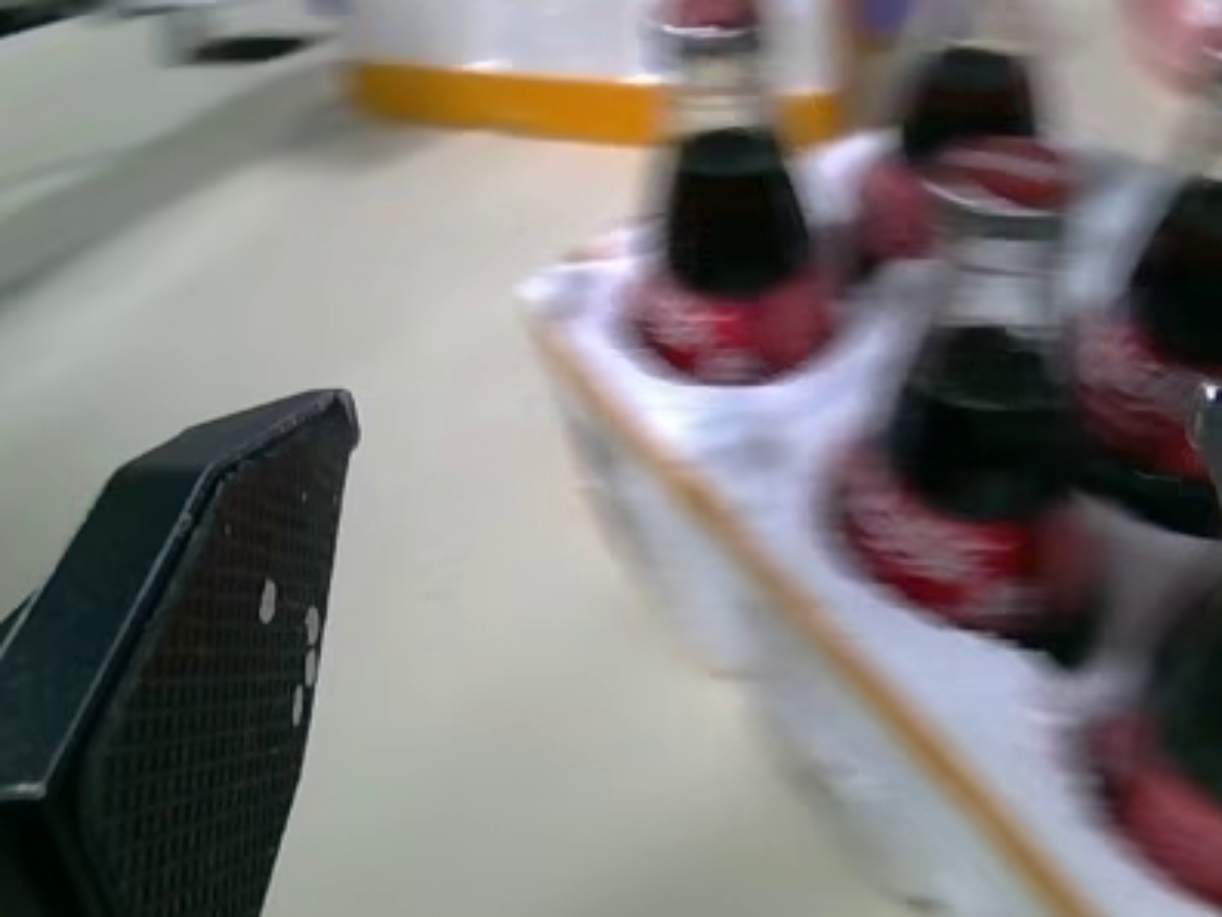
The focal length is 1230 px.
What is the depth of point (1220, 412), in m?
0.100
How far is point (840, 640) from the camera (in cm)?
24.8
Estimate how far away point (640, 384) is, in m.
0.309
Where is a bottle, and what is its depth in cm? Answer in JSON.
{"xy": [729, 313], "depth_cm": 30.1}
